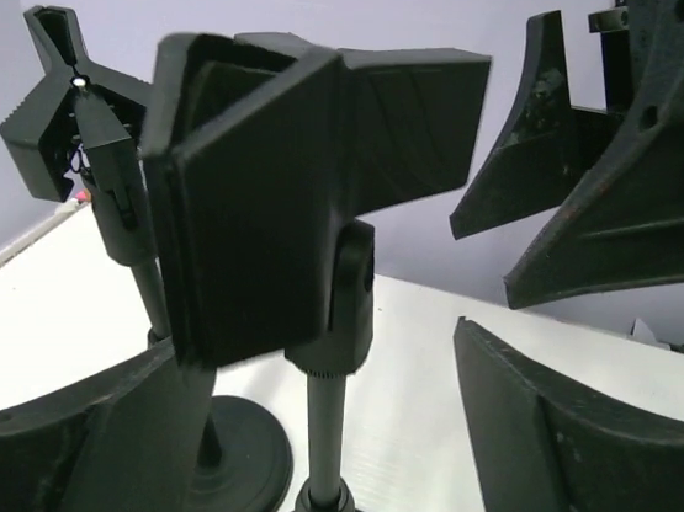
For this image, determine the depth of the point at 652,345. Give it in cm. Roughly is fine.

47 cm.

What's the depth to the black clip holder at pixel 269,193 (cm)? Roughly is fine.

6 cm.

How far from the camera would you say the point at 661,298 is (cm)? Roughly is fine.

46 cm.

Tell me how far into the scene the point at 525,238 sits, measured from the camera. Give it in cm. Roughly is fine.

47 cm.

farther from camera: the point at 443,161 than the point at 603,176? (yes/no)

No.

